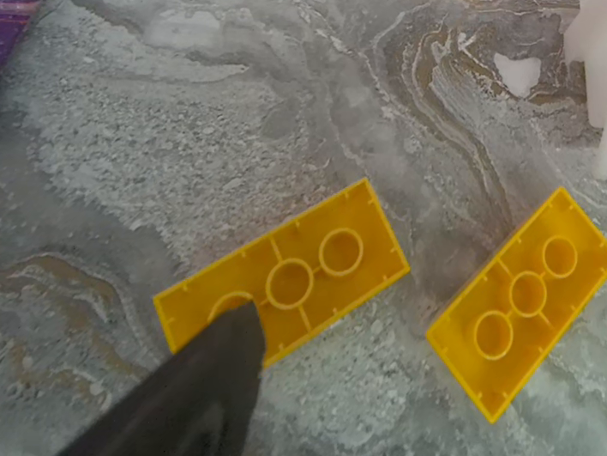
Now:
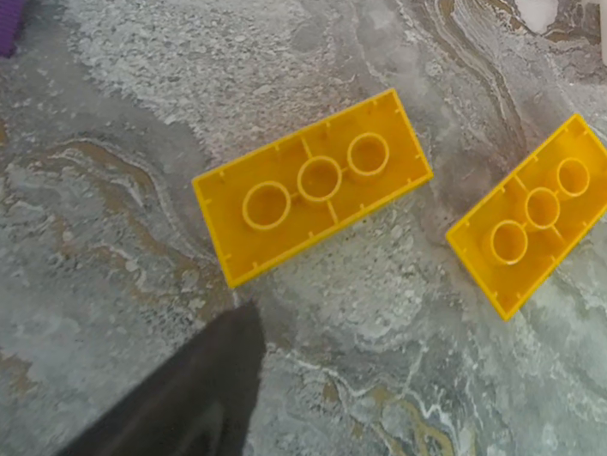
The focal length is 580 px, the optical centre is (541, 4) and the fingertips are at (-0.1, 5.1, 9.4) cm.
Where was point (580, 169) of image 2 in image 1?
[567, 247]
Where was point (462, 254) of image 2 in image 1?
[443, 354]
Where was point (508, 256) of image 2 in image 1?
[493, 350]
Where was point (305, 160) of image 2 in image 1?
[275, 264]
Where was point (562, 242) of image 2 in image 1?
[551, 329]
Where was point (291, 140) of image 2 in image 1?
[259, 243]
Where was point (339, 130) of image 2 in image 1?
[310, 227]
